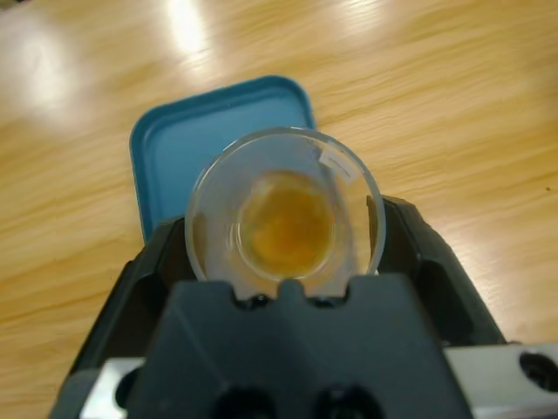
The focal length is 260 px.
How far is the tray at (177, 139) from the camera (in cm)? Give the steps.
Actual span: about 17.8 cm
Edge pixels: (135, 184), (290, 79)
Apparent span = sqrt((290 - 135)^2 + (184 - 79)^2) = 187 px
Depth = focal length * actual span / apparent span = 260 * 17.8 / 187 = 24.7 cm
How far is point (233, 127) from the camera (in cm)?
24.9
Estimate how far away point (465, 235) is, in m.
0.22
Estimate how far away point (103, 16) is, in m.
0.28
